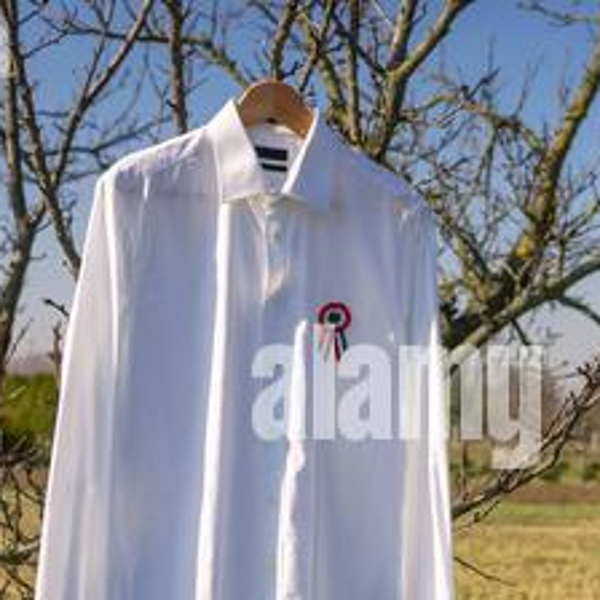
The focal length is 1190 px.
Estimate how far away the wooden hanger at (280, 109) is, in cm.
189.7
